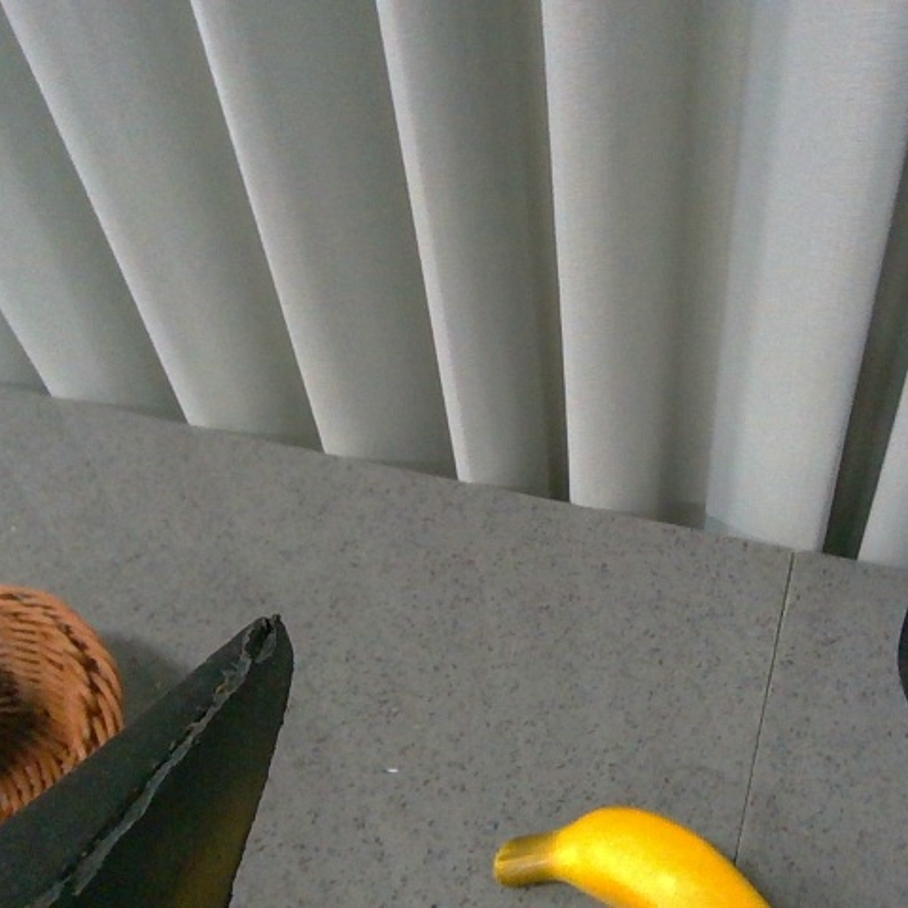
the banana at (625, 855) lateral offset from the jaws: right by 3.4 cm
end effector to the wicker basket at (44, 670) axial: 18.4 cm
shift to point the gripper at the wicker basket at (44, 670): left by 23.2 cm; down by 19.6 cm
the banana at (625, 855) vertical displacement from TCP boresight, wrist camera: down by 19.5 cm
